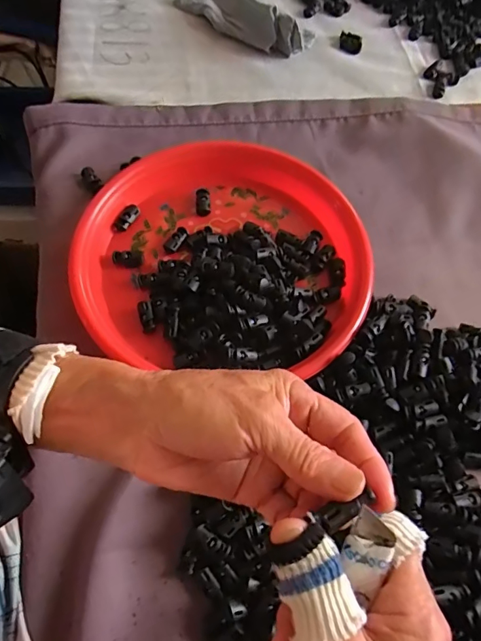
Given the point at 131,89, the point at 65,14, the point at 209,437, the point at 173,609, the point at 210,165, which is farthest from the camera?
the point at 65,14

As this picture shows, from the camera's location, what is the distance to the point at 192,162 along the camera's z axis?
451 mm

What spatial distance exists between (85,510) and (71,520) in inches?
0.46

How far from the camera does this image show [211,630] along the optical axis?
0.30 meters

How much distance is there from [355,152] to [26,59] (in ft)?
2.60

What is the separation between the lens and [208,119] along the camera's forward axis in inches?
19.95

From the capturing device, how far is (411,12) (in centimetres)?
59.8

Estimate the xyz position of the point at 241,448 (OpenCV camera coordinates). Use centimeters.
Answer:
(0.1, 5.6, 20.0)

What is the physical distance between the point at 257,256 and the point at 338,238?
81 mm

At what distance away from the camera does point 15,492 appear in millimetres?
221

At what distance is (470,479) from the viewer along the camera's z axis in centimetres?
33.2

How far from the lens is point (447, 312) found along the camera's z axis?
1.373 ft

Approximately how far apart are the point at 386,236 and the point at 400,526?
31.0cm

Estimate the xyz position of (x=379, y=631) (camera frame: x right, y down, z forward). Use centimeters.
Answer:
(5.4, 12.2, 17.5)

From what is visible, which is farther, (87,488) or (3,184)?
(3,184)

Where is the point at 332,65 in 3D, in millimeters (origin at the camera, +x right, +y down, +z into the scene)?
(113, -313, 561)

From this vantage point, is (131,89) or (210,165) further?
(131,89)

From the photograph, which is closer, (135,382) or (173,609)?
(135,382)

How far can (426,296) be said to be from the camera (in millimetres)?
423

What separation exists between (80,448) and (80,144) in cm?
35.9

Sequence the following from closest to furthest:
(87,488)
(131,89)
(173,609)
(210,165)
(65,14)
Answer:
(173,609) < (87,488) < (210,165) < (131,89) < (65,14)

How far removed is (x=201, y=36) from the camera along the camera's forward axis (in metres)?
0.58

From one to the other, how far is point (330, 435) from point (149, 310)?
0.718 feet
